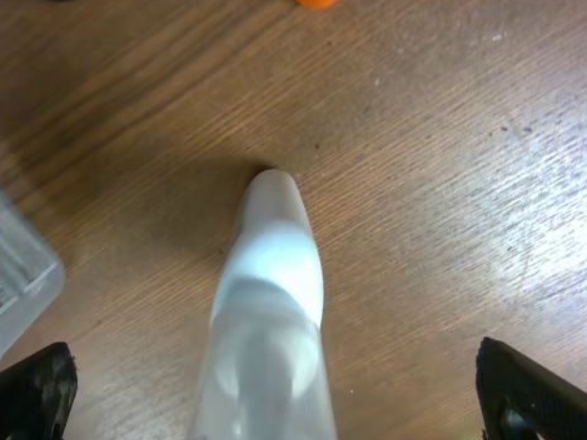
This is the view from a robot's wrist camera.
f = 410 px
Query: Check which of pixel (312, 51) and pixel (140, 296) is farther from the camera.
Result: Looks like pixel (140, 296).
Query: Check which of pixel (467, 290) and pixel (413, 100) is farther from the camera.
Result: Looks like pixel (467, 290).
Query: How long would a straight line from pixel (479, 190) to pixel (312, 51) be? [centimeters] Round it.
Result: Just about 11cm.
